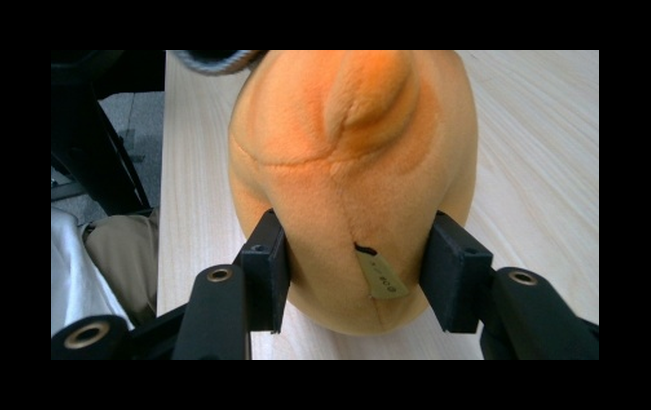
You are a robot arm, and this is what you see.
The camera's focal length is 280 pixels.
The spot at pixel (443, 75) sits 8cm from the camera.
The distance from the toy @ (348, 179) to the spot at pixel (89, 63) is 33cm.
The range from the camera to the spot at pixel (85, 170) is 39cm.
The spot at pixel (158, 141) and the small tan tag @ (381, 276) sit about 143cm from each other.
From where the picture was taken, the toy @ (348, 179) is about 7cm away.
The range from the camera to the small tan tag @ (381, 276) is 8cm.
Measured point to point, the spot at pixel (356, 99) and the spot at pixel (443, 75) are 3cm apart.
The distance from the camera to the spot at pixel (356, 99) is 6cm.
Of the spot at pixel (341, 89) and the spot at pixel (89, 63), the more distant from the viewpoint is the spot at pixel (89, 63).
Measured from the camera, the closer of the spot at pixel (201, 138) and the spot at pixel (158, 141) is the spot at pixel (201, 138).
